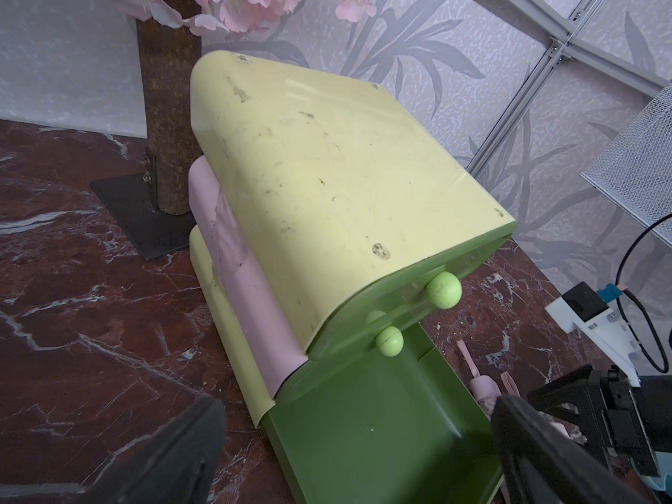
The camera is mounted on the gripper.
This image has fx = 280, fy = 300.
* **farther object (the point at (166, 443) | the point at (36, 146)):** point at (36, 146)
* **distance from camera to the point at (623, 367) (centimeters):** 24.3
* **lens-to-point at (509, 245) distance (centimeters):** 66.9
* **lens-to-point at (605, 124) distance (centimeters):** 58.0
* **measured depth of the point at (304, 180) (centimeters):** 14.8
